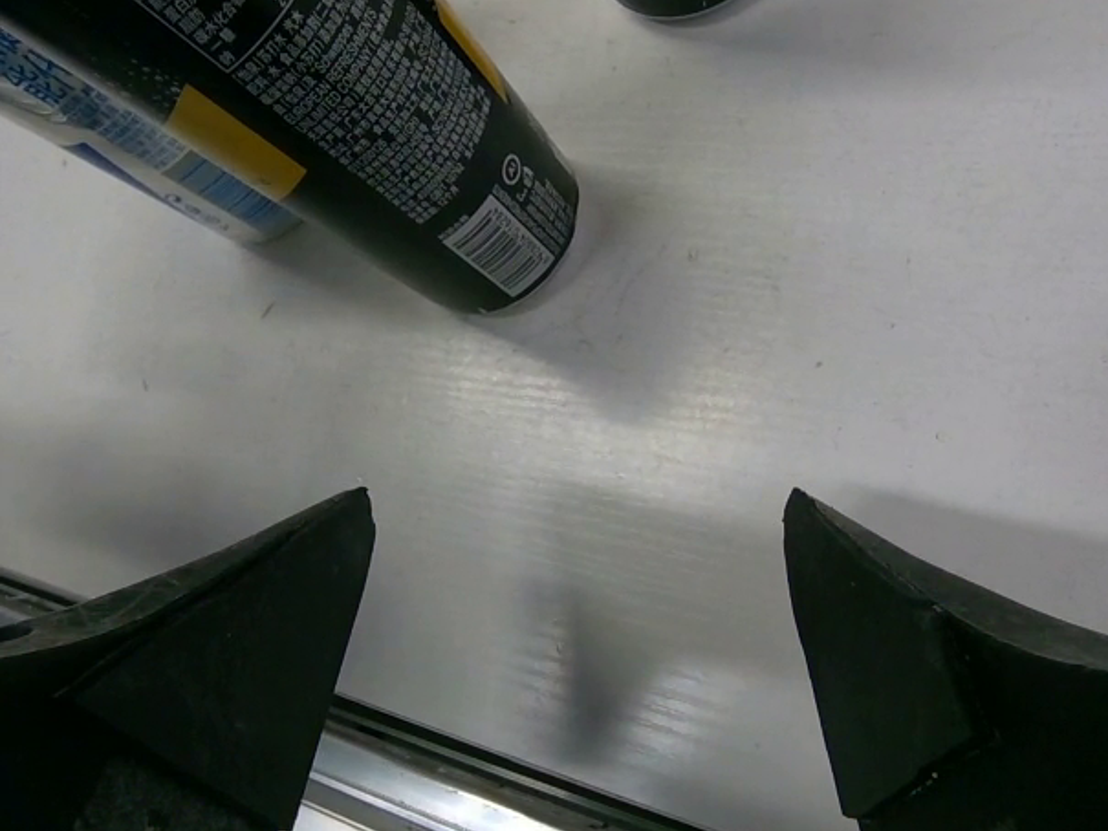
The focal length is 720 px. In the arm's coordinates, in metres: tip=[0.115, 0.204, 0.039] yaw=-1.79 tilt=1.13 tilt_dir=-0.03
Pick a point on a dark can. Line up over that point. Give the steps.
Dark can: at (352, 103)
Spot straight below the gripper: (635, 526)
Error right in the image: about -0.023 m
Error up in the image: about 0.070 m
Image right, in the arm's axes = (cos(yaw), sin(yaw)) = (cos(-1.79), sin(-1.79)) = (-0.217, -0.976)
Image up, in the arm's axes = (-sin(yaw), cos(yaw)) = (0.976, -0.217)
Move = error right * image right + error up * image up = -0.023 * (-0.217, -0.976) + 0.070 * (0.976, -0.217) = (0.073, 0.007) m
New position = tip + move = (0.115, 0.204) + (0.073, 0.007) = (0.188, 0.211) m
Length of the move = sqrt(0.073^2 + 0.007^2) = 0.073 m
Lined up already (within 0.02 m)? 0.073 >= 0.02, so no
